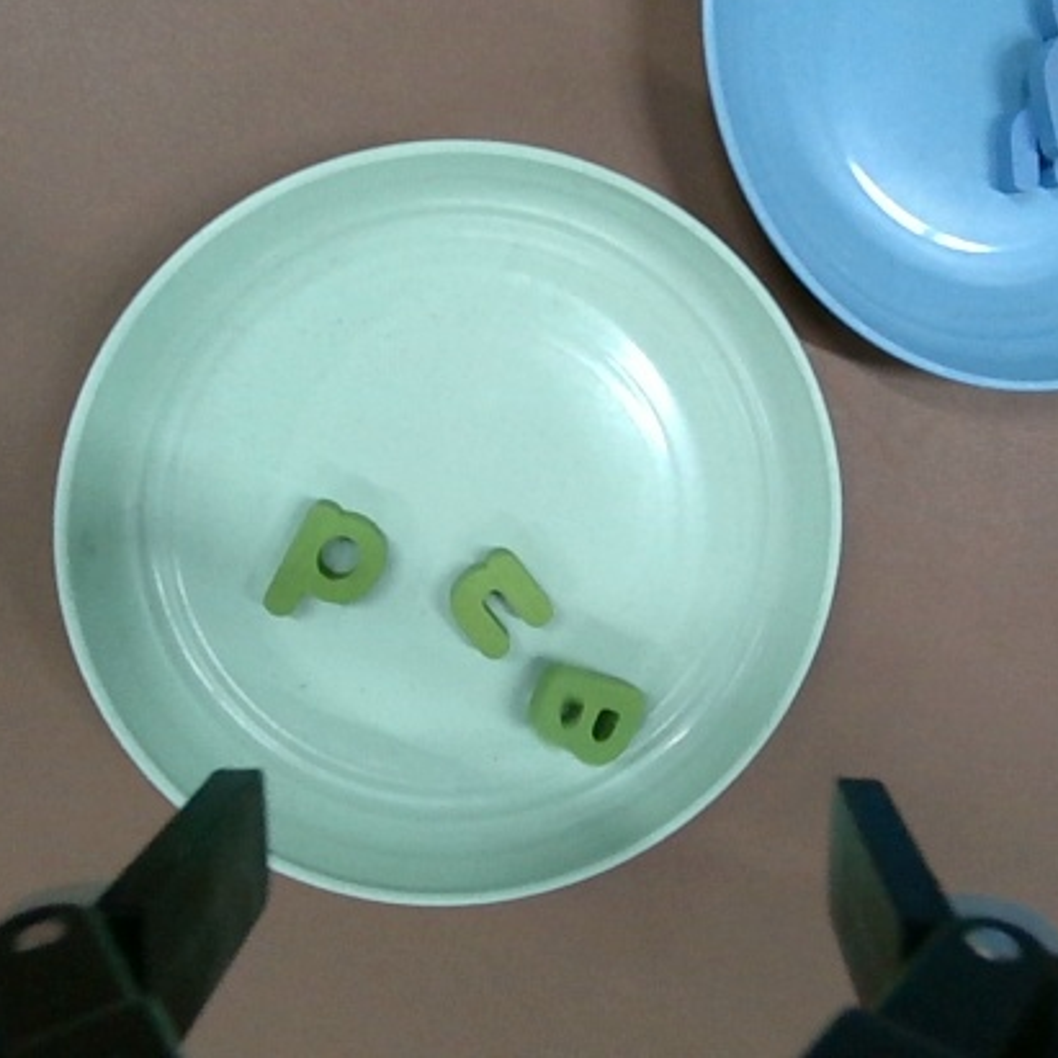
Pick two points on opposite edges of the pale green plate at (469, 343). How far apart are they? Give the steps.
True size ≈ 19.4 cm
Edge pixels: (130, 309), (771, 731)
Apparent size = √((771 - 130)² + (731 - 309)²) = 767 px
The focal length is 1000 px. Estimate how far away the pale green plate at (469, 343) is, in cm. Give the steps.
Depth = focal length · true size / apparent size = 1000 · 19.4 / 767 = 25.3 cm
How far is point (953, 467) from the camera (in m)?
0.303
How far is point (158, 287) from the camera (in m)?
0.230
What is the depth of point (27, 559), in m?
0.255
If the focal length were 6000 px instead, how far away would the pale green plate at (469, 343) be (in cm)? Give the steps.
Depth = focal length · true size / apparent size = 6000 · 19.4 / 767 = 151.8 cm
